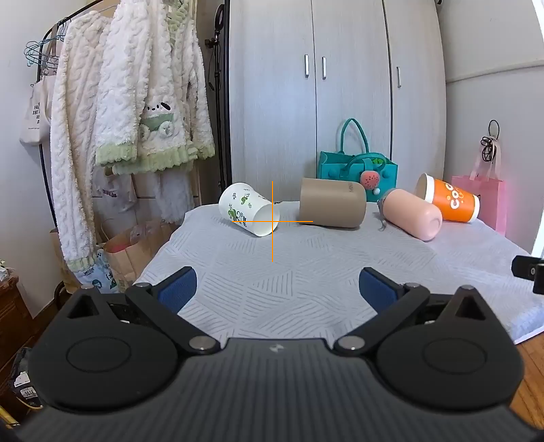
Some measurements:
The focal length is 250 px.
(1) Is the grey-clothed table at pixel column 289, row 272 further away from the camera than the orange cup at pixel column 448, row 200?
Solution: No.
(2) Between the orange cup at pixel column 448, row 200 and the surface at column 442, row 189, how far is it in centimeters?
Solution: 2.3 cm.
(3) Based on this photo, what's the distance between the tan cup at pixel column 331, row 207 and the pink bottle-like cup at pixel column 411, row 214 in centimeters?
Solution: 12.8 cm.
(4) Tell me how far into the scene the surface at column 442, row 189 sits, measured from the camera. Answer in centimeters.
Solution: 39.9 cm.
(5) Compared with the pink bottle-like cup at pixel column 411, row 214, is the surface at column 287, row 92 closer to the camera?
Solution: No.
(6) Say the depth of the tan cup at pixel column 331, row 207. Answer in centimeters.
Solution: 37.5 cm.
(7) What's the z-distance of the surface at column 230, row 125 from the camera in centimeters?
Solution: 94.8 cm.
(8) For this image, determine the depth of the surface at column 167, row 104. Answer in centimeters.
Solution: 62.9 cm.
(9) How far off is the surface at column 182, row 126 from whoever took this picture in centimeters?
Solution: 68.8 cm.
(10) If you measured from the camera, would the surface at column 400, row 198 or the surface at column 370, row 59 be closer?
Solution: The surface at column 400, row 198.
